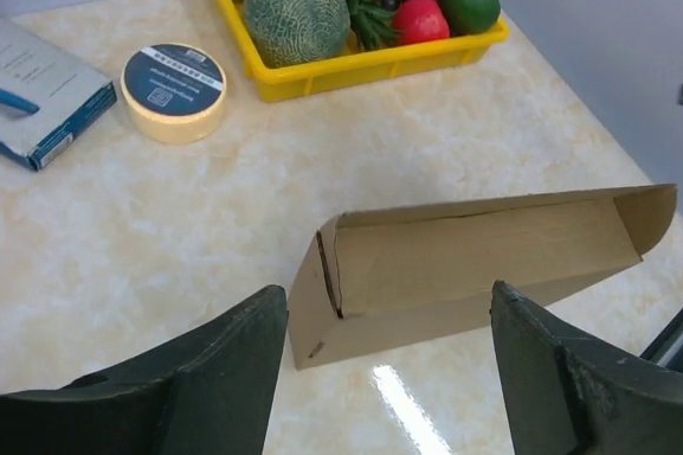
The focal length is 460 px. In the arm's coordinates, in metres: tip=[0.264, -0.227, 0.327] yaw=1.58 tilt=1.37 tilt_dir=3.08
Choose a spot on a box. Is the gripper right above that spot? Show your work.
Box: pixel (71, 93)
Where the gripper would land: (284, 413)
Offset right in the picture ≈ -0.238 m
Offset up in the picture ≈ 0.275 m
Picture right, in the arm's axes = (cos(yaw), sin(yaw)) = (cos(1.58), sin(1.58)) = (-0.009, 1.000)
Picture up, in the arm's axes = (-sin(yaw), cos(yaw)) = (-1.000, -0.009)
Move = offset right × picture right + offset up × picture up = -0.238 × (-0.009, 1.000) + 0.275 × (-1.000, -0.009) = (-0.273, -0.240) m
Goal = tip + move = (0.264, -0.227) + (-0.273, -0.240) = (-0.009, -0.467) m
Distance to move = √((-0.273)² + (-0.240)²) = 0.363 m
Lined up (within 0.02 m)? 0.363 ≥ 0.02, so no
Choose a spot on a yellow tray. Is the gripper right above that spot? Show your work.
Yellow tray: pixel (349, 69)
Where the gripper would land: (284, 413)
Offset right in the picture ≈ 0.029 m
Offset up in the picture ≈ 0.372 m
Picture right, in the arm's axes = (cos(yaw), sin(yaw)) = (cos(1.58), sin(1.58)) = (-0.009, 1.000)
Picture up, in the arm's axes = (-sin(yaw), cos(yaw)) = (-1.000, -0.009)
Move = offset right × picture right + offset up × picture up = 0.029 × (-0.009, 1.000) + 0.372 × (-1.000, -0.009) = (-0.372, 0.026) m
Goal = tip + move = (0.264, -0.227) + (-0.372, 0.026) = (-0.108, -0.201) m
Distance to move = √((-0.372)² + 0.026²) = 0.373 m
Lined up (within 0.02 m)? 0.373 ≥ 0.02, so no
